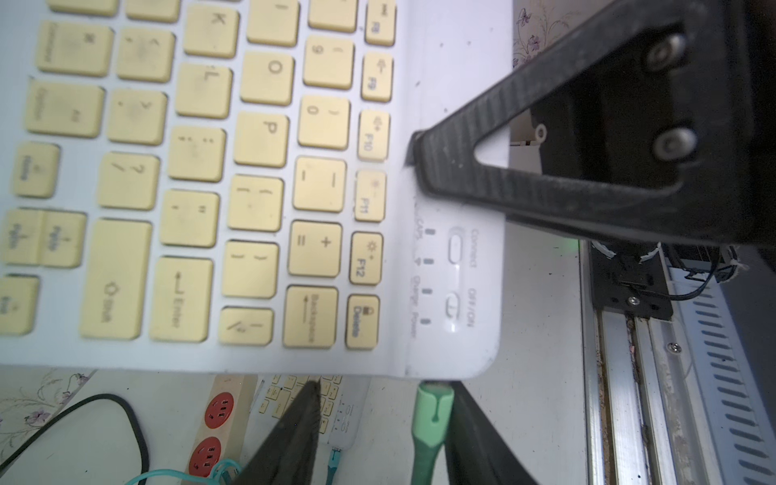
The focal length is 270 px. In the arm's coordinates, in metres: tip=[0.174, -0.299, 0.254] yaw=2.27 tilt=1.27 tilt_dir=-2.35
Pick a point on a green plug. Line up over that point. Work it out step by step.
Green plug: pixel (434, 406)
Where the gripper would land: (384, 392)
Gap right in the picture ~ 0.019 m
Gap up in the picture ~ -0.009 m
Picture right, in the arm's axes = (cos(yaw), sin(yaw)) = (cos(2.27), sin(2.27)) = (-0.644, 0.765)
Picture up, in the arm's axes = (-sin(yaw), cos(yaw)) = (-0.765, -0.644)
Move = gap right * picture right + gap up * picture up = 0.019 * (-0.644, 0.765) + (-0.009) * (-0.765, -0.644) = (-0.005, 0.020) m
Goal = tip + move = (0.174, -0.299) + (-0.005, 0.020) = (0.169, -0.279) m
Length of the move = sqrt((-0.005)**2 + 0.020**2) = 0.021 m
Lined up before moving (within 0.02 m)? 0.021 >= 0.02, so no
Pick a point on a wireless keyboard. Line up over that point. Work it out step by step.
Wireless keyboard: pixel (201, 177)
Where the gripper would land: (384, 392)
Gap right in the picture ~ -0.030 m
Gap up in the picture ~ 0.031 m
Picture right, in the arm's axes = (cos(yaw), sin(yaw)) = (cos(2.27), sin(2.27)) = (-0.644, 0.765)
Picture up, in the arm's axes = (-sin(yaw), cos(yaw)) = (-0.765, -0.644)
Move = gap right * picture right + gap up * picture up = -0.030 * (-0.644, 0.765) + 0.031 * (-0.765, -0.644) = (-0.004, -0.043) m
Goal = tip + move = (0.174, -0.299) + (-0.004, -0.043) = (0.170, -0.342) m
Length of the move = sqrt((-0.004)**2 + (-0.043)**2) = 0.043 m
Lined up before moving (within 0.02 m)? 0.043 >= 0.02, so no
